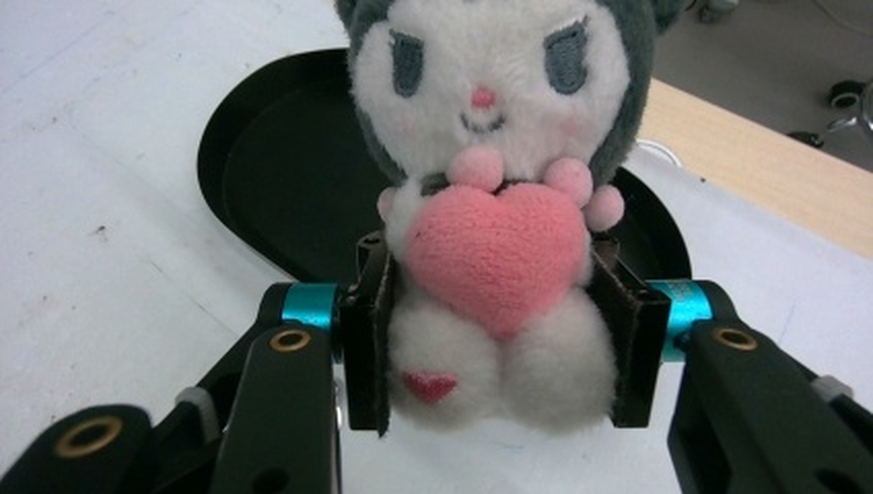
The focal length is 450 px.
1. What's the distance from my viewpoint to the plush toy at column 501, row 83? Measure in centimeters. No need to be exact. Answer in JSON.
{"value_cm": 8}
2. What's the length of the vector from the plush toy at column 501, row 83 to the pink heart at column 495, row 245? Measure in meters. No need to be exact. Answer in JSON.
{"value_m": 0.03}
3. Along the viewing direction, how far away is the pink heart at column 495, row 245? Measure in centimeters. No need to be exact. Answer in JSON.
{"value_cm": 7}
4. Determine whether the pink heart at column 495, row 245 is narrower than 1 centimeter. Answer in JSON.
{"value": false}
